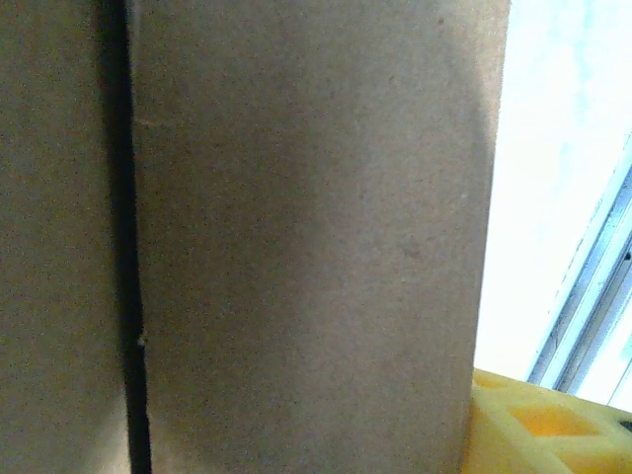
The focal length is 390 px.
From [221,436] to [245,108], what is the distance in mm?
48

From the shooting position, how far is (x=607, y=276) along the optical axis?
21.3 centimetres

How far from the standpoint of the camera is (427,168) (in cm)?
5.2

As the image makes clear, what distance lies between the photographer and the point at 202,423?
0.190 feet

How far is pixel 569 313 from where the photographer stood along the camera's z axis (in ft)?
0.715

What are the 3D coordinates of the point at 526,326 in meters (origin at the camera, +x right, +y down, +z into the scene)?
(0.124, 0.051, 0.221)

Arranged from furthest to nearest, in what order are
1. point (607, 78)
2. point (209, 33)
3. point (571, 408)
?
1. point (607, 78)
2. point (571, 408)
3. point (209, 33)

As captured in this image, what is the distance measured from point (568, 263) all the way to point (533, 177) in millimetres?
52

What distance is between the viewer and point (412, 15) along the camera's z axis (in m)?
0.048

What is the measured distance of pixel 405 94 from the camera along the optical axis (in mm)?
50

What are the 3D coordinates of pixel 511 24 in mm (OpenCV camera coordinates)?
(102, -109, 195)

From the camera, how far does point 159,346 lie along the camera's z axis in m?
0.056

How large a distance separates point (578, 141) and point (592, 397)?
14.8cm

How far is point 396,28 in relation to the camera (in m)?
0.048

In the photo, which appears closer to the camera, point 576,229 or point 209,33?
point 209,33

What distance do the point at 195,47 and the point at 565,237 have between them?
0.743ft

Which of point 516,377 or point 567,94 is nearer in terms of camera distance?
point 567,94

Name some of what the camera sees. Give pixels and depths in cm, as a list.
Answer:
- cardboard panel (296, 237): 5.2 cm
